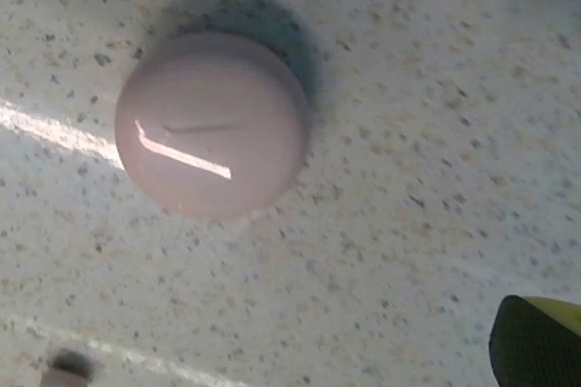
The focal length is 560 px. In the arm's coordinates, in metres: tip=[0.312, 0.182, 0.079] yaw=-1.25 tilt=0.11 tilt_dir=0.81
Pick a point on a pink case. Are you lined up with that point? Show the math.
Pink case: pixel (210, 126)
Going straight down, the gripper lands at: (231, 191)
Offset right in the picture ≈ -0.005 m
Offset up in the picture ≈ 0.016 m
Picture right, in the arm's axes = (cos(yaw), sin(yaw)) = (cos(-1.25), sin(-1.25)) = (0.315, -0.949)
Picture up, in the arm's axes = (-sin(yaw), cos(yaw)) = (0.949, 0.315)
Move = offset right × picture right + offset up × picture up = -0.005 × (0.315, -0.949) + 0.016 × (0.949, 0.315) = (0.014, 0.010) m
Target = tip + move = (0.312, 0.182) + (0.014, 0.010) = (0.326, 0.192) m
Distance to move = √(0.014² + 0.010²) = 0.017 m
Lined up (within 0.02 m)? 0.017 < 0.02, so yes
